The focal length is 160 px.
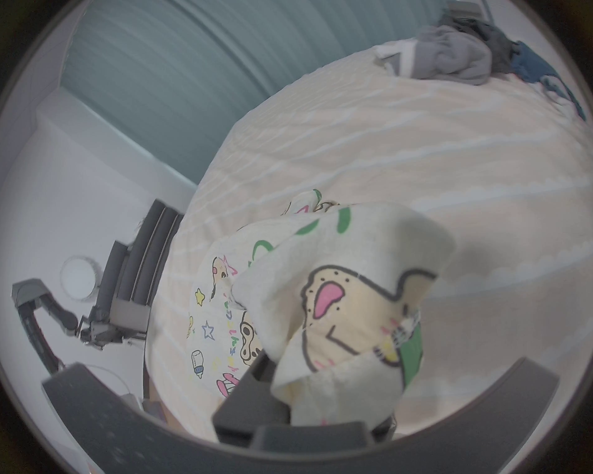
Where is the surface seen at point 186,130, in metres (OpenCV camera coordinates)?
(-1.181, -1.141, 1.311)

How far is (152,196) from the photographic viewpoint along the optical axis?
1513 mm

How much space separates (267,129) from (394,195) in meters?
0.483

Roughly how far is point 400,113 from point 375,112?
4.3 centimetres

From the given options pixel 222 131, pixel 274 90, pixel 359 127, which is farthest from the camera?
pixel 222 131

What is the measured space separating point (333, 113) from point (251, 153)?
252 mm

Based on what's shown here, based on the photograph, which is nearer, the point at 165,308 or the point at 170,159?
the point at 165,308

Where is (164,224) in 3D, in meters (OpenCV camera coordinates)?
(-1.579, -0.149, 1.592)

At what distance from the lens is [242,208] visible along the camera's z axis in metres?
0.310

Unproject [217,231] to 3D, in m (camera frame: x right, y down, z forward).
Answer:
(-0.176, -0.013, 0.335)

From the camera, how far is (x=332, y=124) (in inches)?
10.32

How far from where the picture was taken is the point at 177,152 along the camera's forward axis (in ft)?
5.081

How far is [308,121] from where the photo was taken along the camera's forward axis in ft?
1.051

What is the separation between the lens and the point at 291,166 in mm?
276

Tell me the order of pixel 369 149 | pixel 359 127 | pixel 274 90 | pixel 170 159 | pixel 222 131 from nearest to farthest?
pixel 369 149, pixel 359 127, pixel 274 90, pixel 222 131, pixel 170 159

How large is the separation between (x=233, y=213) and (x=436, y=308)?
349mm

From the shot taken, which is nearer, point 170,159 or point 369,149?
point 369,149

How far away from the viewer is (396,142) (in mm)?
171

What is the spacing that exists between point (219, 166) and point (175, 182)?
1778 mm

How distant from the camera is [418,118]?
0.527 feet

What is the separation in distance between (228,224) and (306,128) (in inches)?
10.55

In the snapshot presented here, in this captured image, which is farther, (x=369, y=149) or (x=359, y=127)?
(x=359, y=127)

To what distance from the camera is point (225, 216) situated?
0.341 meters
